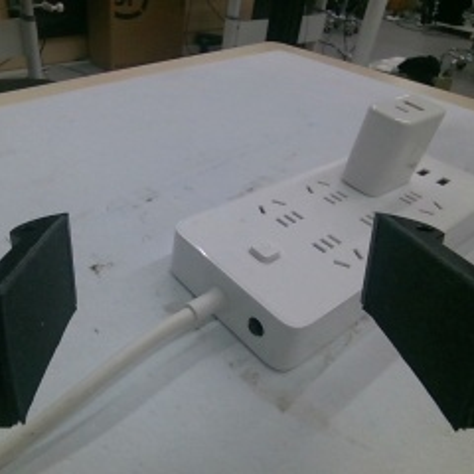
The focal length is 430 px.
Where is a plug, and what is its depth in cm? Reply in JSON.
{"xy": [403, 119], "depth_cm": 23.6}
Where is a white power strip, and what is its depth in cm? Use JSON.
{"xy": [273, 247], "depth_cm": 20.8}
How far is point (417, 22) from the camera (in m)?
3.600
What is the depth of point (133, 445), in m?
0.161
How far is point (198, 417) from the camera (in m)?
0.172
